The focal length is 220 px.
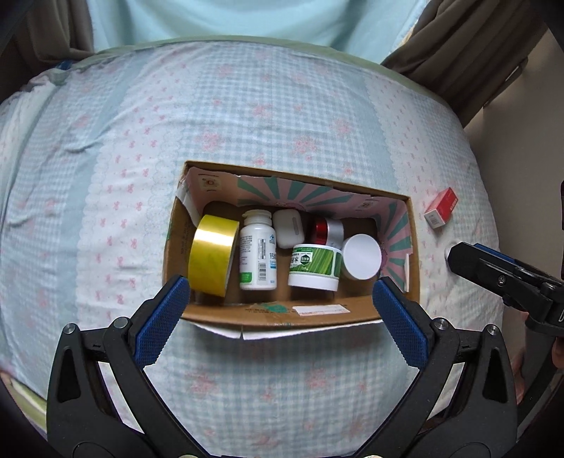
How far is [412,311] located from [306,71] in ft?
1.822

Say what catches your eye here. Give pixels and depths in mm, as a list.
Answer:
- white earbud case [289,229]: 316 mm
- green-labelled jar [313,262]: 262 mm
- cardboard box [225,309]: 231 mm
- white-lidded jar [361,257]: 299 mm
- red carton [441,209]: 374 mm
- white pill bottle [257,253]: 267 mm

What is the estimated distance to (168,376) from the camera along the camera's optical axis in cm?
22.3

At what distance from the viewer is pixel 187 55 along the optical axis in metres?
0.407

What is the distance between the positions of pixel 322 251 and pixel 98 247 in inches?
13.85

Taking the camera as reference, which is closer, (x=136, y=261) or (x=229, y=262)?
(x=229, y=262)

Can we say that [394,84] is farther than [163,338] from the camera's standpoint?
Yes

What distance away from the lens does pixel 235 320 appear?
19.5 cm

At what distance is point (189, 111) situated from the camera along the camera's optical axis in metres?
0.362

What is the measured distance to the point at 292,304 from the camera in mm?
270

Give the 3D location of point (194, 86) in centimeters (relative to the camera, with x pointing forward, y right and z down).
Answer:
(38.3, -19.0, -27.9)

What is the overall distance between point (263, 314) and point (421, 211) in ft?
1.282

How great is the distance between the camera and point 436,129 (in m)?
0.511

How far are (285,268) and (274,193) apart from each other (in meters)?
0.113

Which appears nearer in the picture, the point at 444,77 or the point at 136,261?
the point at 136,261

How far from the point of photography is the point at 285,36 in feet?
2.134

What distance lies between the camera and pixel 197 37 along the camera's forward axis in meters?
0.432

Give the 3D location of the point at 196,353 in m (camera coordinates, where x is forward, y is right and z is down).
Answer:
(0.247, -0.124, 0.199)
